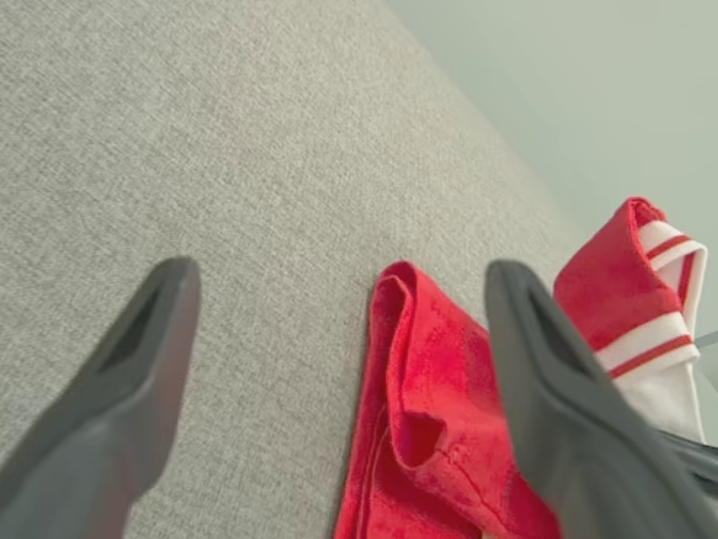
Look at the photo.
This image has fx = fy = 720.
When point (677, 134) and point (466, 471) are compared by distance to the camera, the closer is point (466, 471).
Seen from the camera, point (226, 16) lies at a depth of 0.278 metres.
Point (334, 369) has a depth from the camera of 0.245 metres.
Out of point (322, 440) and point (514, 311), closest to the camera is point (514, 311).
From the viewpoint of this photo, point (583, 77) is 0.791 metres away.
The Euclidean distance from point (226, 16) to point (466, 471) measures 0.193 metres.
